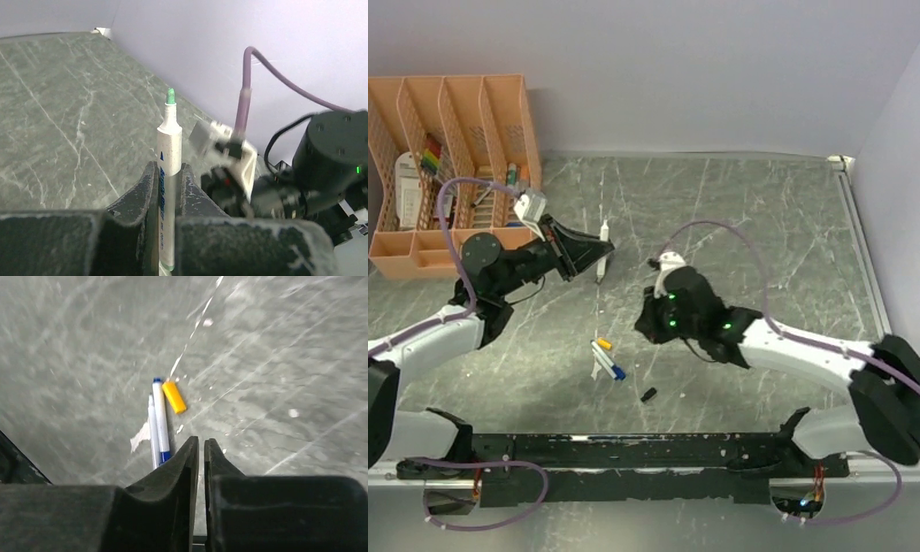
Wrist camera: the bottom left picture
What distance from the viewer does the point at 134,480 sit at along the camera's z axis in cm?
27.4

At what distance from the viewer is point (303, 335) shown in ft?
0.638

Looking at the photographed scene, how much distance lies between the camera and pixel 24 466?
0.352 meters

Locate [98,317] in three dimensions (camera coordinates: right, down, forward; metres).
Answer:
(-0.095, -0.108, 0.294)

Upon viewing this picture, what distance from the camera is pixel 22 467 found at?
13.92 inches

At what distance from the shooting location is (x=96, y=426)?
29.8 centimetres

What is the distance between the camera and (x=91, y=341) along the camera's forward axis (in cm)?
29.9

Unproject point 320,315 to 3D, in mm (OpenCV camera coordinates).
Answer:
(108, -78, 188)

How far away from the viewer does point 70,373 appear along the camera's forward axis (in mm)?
316

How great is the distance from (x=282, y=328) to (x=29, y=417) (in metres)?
0.325

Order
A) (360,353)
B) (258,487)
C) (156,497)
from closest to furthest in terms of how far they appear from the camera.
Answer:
(258,487)
(156,497)
(360,353)

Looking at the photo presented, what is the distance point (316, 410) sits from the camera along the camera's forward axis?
0.626 ft

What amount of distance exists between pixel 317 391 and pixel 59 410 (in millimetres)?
290

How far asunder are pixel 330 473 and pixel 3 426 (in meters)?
0.407

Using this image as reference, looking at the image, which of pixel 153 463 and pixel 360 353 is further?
pixel 153 463

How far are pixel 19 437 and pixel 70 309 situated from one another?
0.181 metres

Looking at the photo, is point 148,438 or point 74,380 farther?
point 74,380

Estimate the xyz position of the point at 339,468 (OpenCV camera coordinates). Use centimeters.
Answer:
(12.0, 4.3, 18.4)

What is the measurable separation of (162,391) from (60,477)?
0.179 metres

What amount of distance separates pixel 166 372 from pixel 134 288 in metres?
0.099

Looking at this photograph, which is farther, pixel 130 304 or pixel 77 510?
pixel 130 304

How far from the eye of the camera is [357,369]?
177mm

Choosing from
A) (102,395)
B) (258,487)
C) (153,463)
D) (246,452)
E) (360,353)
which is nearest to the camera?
(258,487)
